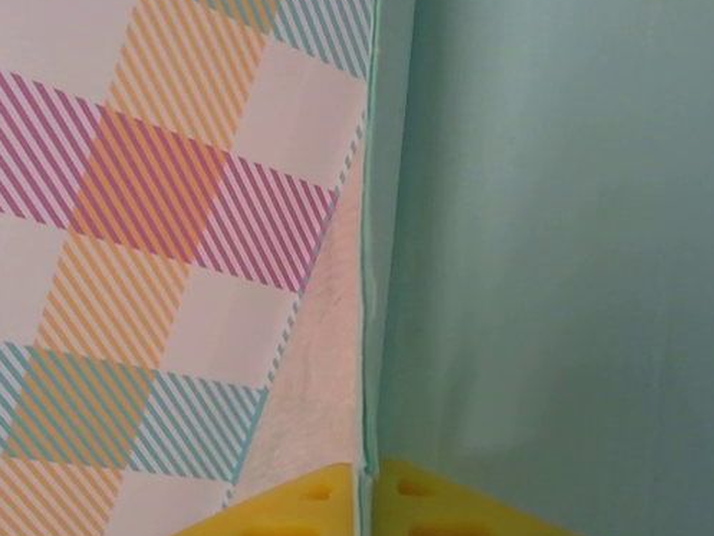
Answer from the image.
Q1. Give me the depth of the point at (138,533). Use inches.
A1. The depth is 18.1 inches.

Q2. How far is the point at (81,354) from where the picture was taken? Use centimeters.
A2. Roughly 40.8 centimeters from the viewpoint.

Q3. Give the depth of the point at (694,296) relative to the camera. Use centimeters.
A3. Its depth is about 11.7 centimeters.

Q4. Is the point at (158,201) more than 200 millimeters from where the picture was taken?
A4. yes

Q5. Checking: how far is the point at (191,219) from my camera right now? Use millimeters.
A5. Estimated at 415 millimeters.

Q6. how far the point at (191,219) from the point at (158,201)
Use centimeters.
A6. Around 2.6 centimeters.

